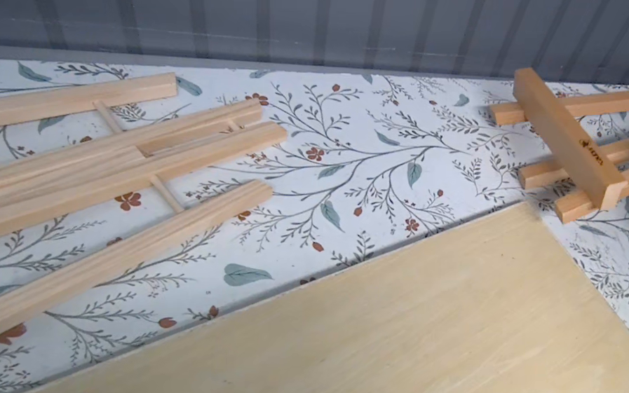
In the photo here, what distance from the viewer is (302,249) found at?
38.9 centimetres

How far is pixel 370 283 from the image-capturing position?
363 mm

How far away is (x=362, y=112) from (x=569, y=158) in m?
0.208

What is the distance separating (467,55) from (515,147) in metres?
0.140

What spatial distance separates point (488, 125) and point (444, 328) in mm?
252

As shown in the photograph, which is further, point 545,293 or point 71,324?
point 545,293

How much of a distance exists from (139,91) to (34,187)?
0.369 feet

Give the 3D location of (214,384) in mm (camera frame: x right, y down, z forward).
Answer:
(-58, 110, 311)

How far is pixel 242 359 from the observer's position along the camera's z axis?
0.322 meters

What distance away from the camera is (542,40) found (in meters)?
0.569

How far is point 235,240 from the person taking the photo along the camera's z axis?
0.388 m

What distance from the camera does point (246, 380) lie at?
12.35 inches

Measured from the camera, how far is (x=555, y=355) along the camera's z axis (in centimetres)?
33.0

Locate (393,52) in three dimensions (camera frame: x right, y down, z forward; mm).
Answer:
(95, -152, 562)

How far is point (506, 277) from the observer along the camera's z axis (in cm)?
36.9

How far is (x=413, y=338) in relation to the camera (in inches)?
13.30

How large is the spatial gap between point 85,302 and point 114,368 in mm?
52

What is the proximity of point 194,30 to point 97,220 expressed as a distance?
0.215 metres

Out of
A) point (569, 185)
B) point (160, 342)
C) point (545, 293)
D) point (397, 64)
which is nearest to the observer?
point (160, 342)

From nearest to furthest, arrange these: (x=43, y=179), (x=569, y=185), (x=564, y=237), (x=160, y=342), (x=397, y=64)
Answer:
(x=160, y=342), (x=43, y=179), (x=564, y=237), (x=569, y=185), (x=397, y=64)

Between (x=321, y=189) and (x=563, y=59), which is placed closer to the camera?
(x=321, y=189)

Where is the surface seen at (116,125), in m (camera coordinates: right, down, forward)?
(-0.140, -0.045, 0.432)

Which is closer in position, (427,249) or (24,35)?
(427,249)
